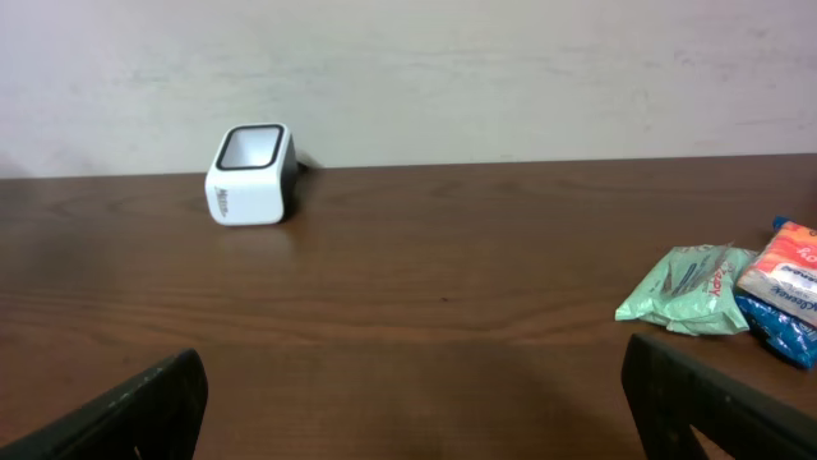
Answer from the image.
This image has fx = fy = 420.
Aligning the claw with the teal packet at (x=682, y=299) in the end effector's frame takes 21 centimetres right and 11 centimetres down.
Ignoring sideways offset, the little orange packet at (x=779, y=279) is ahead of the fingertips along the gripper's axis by 18 centimetres.
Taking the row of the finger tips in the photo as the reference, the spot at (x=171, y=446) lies below it.
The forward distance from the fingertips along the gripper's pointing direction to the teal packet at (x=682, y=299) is 19 centimetres.
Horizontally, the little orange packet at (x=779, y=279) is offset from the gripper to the right.
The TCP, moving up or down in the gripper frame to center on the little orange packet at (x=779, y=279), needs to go 8 centimetres down.
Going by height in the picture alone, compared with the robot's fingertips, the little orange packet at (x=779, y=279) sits higher.
